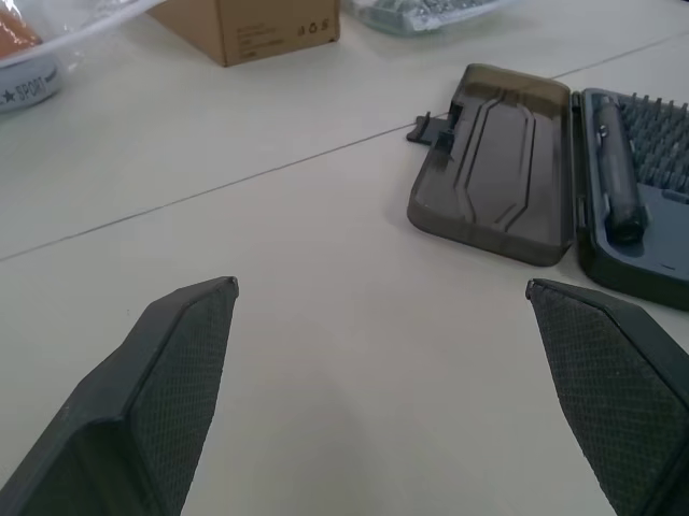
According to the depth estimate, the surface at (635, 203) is 21.1 centimetres from the camera.
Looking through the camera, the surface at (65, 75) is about 28.6 centimetres away.
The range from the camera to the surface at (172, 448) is 6.6 centimetres.
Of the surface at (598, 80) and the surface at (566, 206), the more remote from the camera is the surface at (598, 80).
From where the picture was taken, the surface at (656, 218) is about 22.3 centimetres away.
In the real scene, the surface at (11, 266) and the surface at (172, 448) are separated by 16.8 centimetres, point to point.
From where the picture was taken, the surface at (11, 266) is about 18.2 centimetres away.
